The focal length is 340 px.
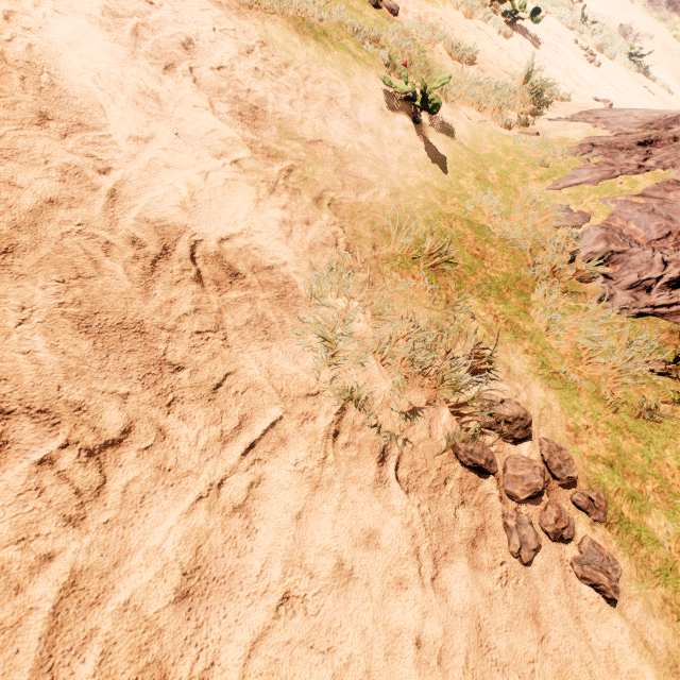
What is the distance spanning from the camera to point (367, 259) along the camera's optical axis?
1.76 metres

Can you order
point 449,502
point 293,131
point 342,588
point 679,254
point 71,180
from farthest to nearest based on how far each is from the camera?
point 679,254 → point 293,131 → point 71,180 → point 449,502 → point 342,588

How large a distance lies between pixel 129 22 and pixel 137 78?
55 centimetres

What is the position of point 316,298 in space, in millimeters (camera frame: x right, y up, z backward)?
(-99, 174, -1407)

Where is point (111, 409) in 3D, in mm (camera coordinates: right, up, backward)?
(-679, -206, -1009)

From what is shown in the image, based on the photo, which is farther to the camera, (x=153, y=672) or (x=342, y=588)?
(x=342, y=588)

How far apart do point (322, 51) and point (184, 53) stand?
126cm

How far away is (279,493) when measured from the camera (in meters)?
1.06

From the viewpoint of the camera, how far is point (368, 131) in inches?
95.7

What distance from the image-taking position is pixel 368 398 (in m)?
1.32

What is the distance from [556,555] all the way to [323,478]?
981 mm

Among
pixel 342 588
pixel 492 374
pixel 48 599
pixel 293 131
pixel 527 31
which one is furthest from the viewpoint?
pixel 527 31

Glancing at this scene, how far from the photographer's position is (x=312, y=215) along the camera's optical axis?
1.76 meters

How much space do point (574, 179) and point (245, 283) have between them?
293cm

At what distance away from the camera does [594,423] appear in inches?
69.7

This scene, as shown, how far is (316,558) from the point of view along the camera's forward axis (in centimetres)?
101

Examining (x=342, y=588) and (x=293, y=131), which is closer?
(x=342, y=588)

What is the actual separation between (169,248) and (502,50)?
6.80 meters

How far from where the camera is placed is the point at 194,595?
893mm

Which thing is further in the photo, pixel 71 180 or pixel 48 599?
pixel 71 180

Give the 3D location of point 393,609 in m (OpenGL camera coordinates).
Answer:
(0.16, -0.82, -1.03)

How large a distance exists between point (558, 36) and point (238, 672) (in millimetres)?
13081

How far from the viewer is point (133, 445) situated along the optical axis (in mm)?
998
